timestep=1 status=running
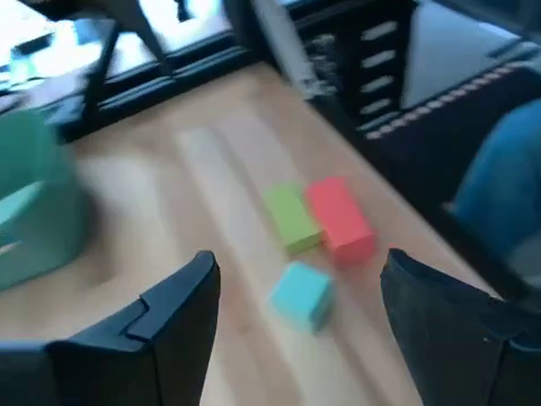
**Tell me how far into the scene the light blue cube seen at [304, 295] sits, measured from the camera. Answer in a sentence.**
The depth is 23.3 cm.

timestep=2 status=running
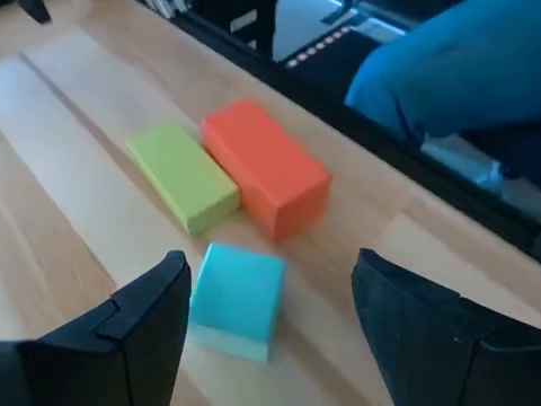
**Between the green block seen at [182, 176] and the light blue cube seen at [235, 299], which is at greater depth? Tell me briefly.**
The green block, I'd say.

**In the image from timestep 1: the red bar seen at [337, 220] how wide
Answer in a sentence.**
It's about 3.3 cm across.

